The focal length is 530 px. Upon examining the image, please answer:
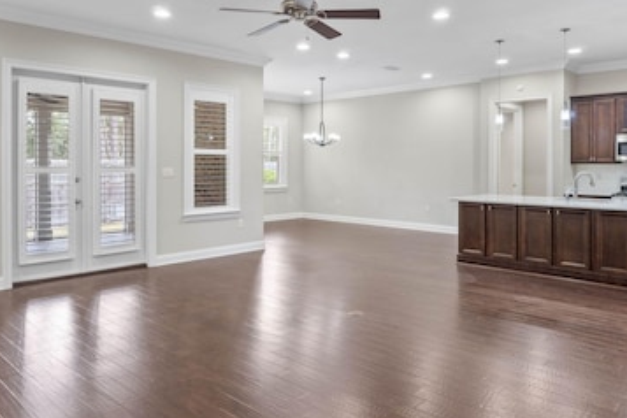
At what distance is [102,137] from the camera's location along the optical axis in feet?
20.5

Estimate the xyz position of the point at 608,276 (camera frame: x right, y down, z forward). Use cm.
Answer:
(318, 71, 573)

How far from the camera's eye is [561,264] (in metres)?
6.08

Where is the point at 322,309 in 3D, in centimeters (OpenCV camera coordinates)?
(8, 89, 482)

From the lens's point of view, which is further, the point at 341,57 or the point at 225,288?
the point at 341,57

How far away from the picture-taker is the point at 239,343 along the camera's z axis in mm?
3952

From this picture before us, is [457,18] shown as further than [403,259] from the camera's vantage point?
No

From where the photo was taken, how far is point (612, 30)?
616 centimetres

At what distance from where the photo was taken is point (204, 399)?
10.00 feet

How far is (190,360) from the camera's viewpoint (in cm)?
362

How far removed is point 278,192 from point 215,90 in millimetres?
5231

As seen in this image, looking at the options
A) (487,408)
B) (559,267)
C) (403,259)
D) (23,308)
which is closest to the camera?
(487,408)

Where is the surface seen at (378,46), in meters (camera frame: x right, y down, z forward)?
(0.90, -2.25, 7.09)

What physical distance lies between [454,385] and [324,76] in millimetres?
7308

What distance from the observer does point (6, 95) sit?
5.43 metres

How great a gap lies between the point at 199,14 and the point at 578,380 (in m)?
4.84

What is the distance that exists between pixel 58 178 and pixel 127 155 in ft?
2.77

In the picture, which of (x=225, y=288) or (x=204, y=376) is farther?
(x=225, y=288)

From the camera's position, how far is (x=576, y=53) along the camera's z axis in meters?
7.42

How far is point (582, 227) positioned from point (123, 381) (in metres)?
4.98

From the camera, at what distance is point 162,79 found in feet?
22.0

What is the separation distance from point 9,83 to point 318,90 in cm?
684

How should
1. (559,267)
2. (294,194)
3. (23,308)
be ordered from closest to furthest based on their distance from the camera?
(23,308)
(559,267)
(294,194)
